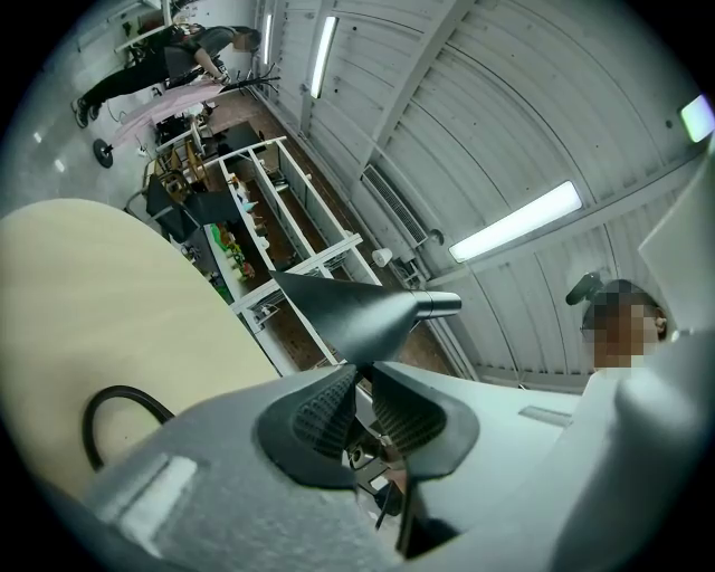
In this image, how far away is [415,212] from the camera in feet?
7.066

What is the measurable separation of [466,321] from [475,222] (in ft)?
5.042

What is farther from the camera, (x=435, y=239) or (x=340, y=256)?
(x=340, y=256)

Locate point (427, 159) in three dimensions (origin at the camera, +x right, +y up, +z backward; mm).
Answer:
(771, 1395, -1578)

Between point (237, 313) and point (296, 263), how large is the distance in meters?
1.056

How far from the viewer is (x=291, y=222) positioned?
1.678 m

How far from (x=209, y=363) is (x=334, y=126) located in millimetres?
3526

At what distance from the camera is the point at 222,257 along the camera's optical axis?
4.884 feet

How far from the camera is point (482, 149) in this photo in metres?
1.086

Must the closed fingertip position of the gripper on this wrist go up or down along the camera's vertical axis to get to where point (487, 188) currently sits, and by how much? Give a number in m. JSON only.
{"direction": "up", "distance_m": 0.961}

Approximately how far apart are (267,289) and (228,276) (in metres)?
0.460

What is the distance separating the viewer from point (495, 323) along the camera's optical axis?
1.856 metres

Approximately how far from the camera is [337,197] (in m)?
2.683

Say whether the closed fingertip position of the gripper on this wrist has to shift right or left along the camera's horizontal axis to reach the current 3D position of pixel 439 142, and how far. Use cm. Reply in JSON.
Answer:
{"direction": "right", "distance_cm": 82.8}

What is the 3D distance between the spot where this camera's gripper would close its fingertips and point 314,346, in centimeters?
216.6

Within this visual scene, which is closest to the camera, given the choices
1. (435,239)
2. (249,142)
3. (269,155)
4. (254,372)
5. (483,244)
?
(254,372)

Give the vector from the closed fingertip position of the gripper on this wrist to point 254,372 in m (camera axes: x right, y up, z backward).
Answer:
(-0.401, -0.286, -0.419)

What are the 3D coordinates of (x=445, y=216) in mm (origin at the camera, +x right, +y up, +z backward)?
(1039, 802, -1830)

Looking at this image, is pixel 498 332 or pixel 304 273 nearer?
pixel 304 273

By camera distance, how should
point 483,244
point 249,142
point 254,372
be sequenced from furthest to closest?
1. point 249,142
2. point 483,244
3. point 254,372

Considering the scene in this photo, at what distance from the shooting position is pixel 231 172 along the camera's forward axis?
2.013 meters

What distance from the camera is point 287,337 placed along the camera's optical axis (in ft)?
6.479

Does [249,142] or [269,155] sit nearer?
[249,142]

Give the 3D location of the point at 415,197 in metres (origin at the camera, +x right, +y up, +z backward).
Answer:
(0.732, 1.118, -2.008)

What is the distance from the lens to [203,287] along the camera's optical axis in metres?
0.518

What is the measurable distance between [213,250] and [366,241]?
2.073 meters

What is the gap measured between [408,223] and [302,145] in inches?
105.31
